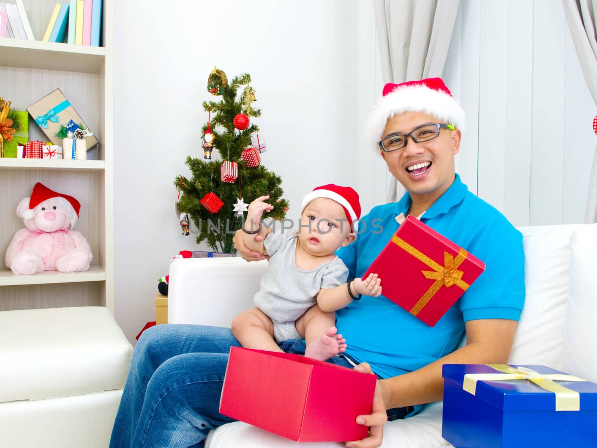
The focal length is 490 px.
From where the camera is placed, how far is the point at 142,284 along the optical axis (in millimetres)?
2913

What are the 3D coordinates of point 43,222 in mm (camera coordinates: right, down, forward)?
(-1290, -8, 2424)

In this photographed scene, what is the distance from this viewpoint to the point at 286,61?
3.17 metres

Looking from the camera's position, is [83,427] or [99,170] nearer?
[83,427]

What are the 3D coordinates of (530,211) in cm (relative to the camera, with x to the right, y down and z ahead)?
(94, -5, 201)

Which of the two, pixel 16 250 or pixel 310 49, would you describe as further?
pixel 310 49

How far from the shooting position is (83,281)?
261cm

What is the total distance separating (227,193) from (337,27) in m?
1.51

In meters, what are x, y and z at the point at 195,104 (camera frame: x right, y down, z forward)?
(-0.63, -0.73, 2.96)

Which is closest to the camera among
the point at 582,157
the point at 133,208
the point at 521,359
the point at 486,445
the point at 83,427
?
the point at 486,445

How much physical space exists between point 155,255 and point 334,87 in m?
1.62

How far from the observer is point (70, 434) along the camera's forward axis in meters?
1.43

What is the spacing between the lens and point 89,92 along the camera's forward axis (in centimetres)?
267

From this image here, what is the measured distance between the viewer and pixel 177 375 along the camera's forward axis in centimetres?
98

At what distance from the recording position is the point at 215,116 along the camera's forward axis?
2.82m

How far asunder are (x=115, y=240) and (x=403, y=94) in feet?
6.95

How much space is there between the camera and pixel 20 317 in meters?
1.74

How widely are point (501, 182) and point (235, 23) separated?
1.89 meters

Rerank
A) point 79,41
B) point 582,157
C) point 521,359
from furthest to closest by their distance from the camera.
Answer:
point 79,41, point 582,157, point 521,359

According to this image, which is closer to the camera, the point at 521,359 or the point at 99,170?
the point at 521,359

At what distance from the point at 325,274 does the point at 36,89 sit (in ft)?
7.05

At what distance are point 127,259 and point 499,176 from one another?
6.82 ft

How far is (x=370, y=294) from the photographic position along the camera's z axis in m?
1.05
